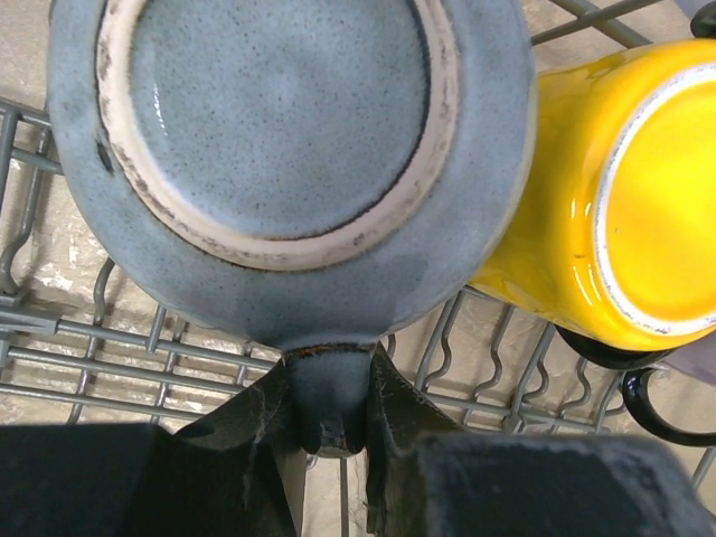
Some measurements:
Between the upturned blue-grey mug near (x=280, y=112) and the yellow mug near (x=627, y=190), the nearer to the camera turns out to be the upturned blue-grey mug.
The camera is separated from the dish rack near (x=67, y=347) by 168 mm.
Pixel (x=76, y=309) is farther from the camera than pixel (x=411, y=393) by 73 mm.
